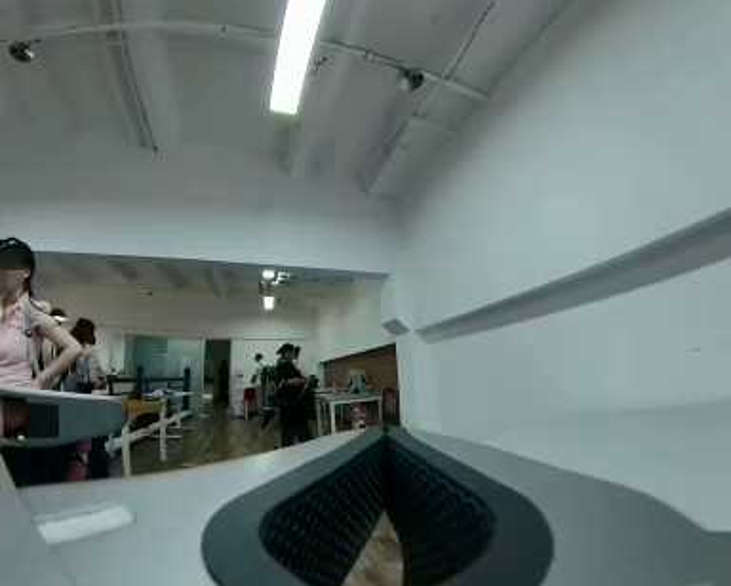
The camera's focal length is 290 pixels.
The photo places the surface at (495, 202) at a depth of 1.76 meters.
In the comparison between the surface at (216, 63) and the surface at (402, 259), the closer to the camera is the surface at (216, 63).
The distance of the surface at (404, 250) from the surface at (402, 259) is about 0.10 meters.
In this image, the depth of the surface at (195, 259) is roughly 2.43 meters.
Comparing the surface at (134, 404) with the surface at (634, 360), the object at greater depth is the surface at (134, 404).
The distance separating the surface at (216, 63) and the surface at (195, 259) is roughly 1.63 meters.
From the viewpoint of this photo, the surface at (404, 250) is 3.05 meters away.
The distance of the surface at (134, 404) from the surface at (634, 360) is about 4.07 meters.
